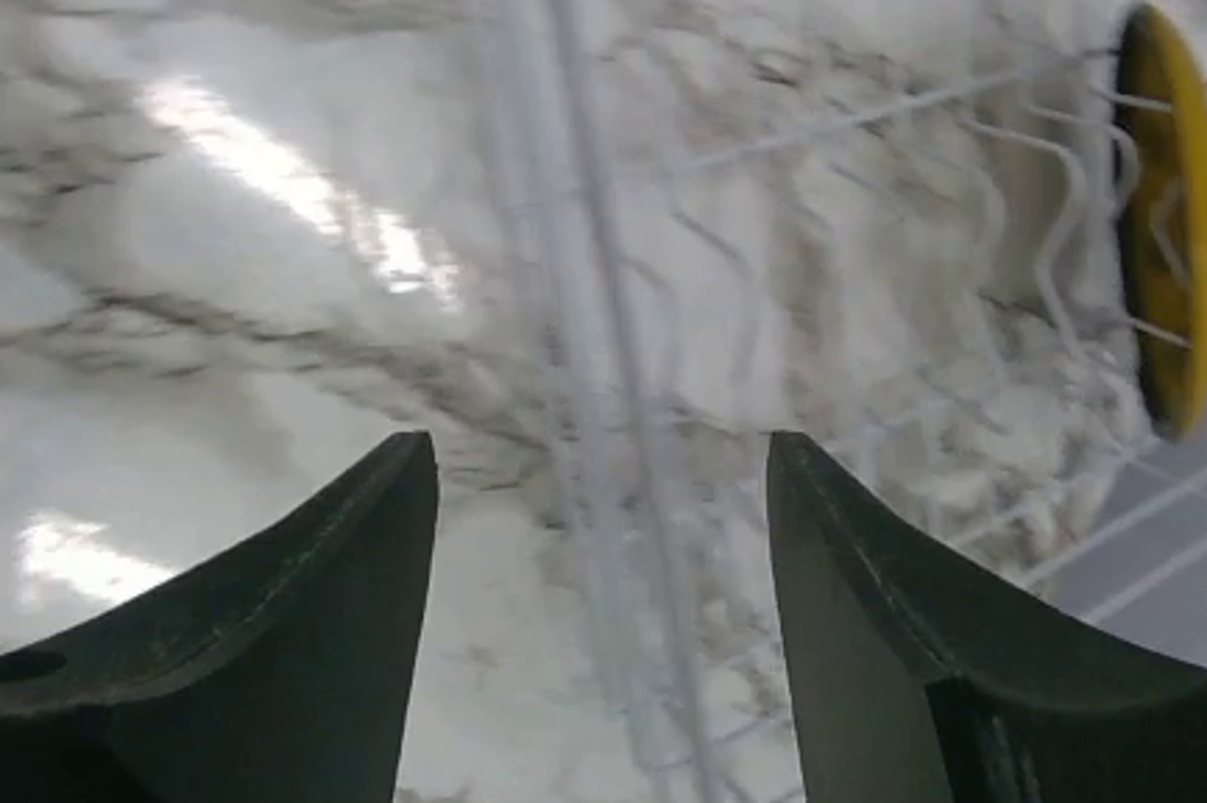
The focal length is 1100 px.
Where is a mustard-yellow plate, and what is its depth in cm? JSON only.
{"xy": [1177, 235], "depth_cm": 33.8}
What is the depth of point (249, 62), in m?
0.286
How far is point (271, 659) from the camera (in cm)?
8.6
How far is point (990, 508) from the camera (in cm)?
46.5
